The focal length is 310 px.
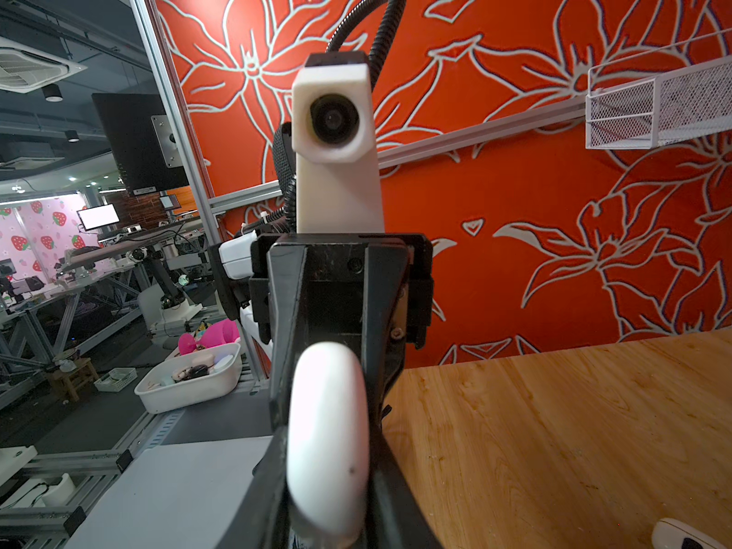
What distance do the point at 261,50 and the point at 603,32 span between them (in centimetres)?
60.0

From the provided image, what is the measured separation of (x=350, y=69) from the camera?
0.384 feet

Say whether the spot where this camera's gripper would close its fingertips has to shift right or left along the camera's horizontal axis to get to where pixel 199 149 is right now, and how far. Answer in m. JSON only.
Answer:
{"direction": "left", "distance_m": 0.350}

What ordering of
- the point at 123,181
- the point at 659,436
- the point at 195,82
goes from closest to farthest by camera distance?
the point at 659,436, the point at 195,82, the point at 123,181

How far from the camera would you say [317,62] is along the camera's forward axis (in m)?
0.13

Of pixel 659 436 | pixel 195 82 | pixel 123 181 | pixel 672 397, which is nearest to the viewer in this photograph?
pixel 659 436

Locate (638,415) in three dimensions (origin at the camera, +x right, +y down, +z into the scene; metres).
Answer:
(0.396, 0.194, 0.516)

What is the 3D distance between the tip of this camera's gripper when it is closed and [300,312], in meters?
0.05

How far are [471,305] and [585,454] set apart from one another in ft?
1.00

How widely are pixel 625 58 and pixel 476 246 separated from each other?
14.68 inches

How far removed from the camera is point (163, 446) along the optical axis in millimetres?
598

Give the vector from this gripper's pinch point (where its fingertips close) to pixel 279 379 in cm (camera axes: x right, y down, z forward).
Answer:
(-1.6, -1.5, 0.6)

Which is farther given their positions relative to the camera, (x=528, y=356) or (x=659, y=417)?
(x=528, y=356)

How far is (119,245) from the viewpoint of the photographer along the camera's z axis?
691 millimetres

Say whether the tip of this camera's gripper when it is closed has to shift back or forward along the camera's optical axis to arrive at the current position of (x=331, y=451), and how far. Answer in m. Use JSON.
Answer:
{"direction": "back", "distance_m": 0.026}

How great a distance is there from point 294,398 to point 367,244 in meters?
0.09

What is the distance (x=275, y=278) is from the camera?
0.447ft

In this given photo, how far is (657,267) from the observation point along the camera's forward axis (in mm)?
690

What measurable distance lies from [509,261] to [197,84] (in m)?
0.73

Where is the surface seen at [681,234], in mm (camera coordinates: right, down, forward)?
(595, -73, 670)

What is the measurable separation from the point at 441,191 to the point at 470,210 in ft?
0.22

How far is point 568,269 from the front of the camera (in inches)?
27.23

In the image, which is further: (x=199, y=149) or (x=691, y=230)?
(x=691, y=230)

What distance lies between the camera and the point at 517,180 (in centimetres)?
63.7

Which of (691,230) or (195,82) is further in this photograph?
(691,230)

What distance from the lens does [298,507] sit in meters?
0.07

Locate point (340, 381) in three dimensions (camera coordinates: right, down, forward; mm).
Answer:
(-7, 25, 78)
